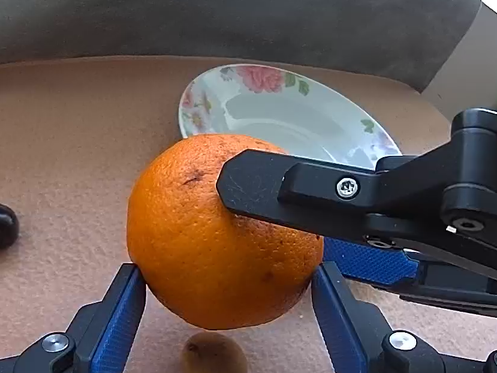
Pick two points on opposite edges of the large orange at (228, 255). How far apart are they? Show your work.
Actual size ≈ 6.8 cm
Opposite edges: (178, 140), (259, 324)
Size in the image = sqrt((259 - 178)^2 + (324 - 140)^2) = 201 px
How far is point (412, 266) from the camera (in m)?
0.136
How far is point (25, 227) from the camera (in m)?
0.174
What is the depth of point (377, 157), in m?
0.285
